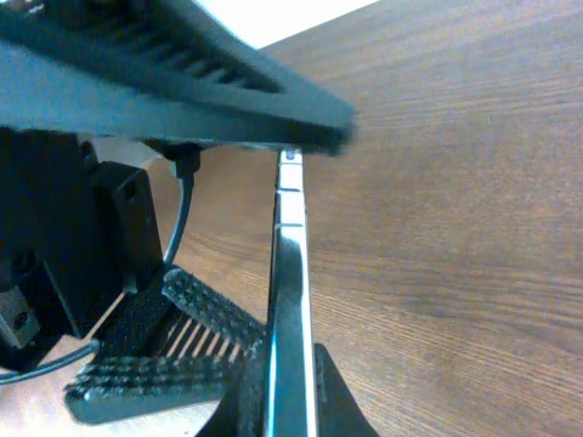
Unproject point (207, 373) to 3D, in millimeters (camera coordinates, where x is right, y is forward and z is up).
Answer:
(-29, 138, -54)

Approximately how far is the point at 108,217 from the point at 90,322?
0.135ft

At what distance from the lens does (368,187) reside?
36.5 centimetres

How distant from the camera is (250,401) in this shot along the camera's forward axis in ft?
0.214

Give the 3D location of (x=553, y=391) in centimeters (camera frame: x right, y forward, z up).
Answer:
(13.2, 19.6, -8.8)

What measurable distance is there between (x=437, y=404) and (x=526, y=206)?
0.457ft

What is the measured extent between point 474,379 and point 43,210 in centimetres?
22.7

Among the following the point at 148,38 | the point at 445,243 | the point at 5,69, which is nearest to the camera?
the point at 5,69

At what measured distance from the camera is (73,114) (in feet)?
0.216

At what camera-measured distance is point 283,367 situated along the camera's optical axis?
0.076 m

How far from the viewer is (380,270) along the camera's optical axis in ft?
0.999

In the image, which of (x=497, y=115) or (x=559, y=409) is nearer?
(x=559, y=409)

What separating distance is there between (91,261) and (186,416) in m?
0.262

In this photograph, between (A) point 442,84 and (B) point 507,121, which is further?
(A) point 442,84

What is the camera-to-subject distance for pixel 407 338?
0.261 m

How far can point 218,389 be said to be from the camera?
0.134 m

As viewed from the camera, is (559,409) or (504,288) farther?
(504,288)

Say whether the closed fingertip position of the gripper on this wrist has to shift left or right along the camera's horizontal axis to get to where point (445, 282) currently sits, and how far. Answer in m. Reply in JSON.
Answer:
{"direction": "right", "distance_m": 0.103}

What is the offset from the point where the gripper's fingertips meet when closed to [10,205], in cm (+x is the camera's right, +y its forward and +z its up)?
(-7.2, 0.5, 3.8)

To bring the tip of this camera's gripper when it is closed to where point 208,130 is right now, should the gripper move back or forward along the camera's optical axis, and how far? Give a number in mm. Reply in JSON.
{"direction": "back", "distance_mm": 24}

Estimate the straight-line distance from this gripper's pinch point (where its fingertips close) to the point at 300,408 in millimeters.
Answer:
33

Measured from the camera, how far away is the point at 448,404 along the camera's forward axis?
223 mm

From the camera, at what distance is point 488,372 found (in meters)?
0.219

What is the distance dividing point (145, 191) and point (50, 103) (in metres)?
0.091

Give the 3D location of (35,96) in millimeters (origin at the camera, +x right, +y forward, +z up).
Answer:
(-41, 64, 20)

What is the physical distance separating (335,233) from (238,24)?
0.519 meters

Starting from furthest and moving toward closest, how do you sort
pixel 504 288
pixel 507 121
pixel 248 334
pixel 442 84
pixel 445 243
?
pixel 442 84 → pixel 507 121 → pixel 445 243 → pixel 504 288 → pixel 248 334
